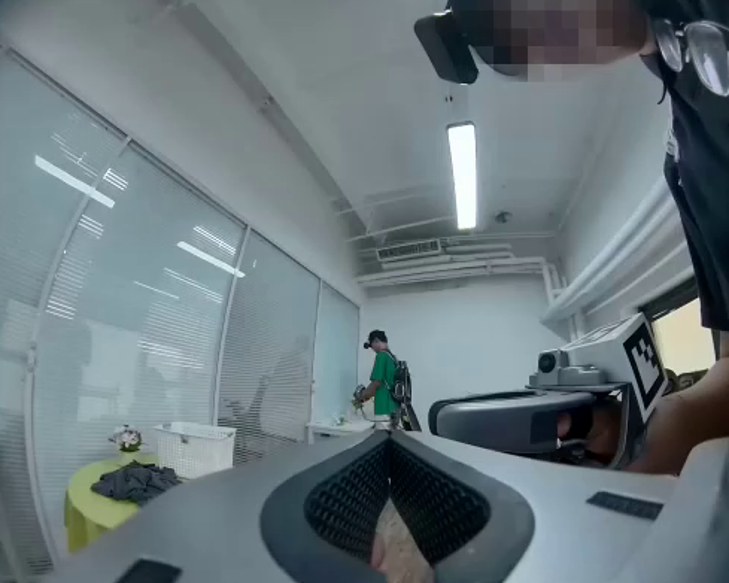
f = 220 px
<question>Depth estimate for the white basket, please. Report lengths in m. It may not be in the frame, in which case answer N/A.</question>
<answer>The depth is 0.73 m.</answer>
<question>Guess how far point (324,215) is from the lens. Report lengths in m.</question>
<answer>Roughly 2.79 m from the viewpoint.</answer>
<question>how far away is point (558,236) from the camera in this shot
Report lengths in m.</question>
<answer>Somewhere near 2.47 m.</answer>
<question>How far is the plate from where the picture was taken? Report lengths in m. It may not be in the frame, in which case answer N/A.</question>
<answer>N/A</answer>
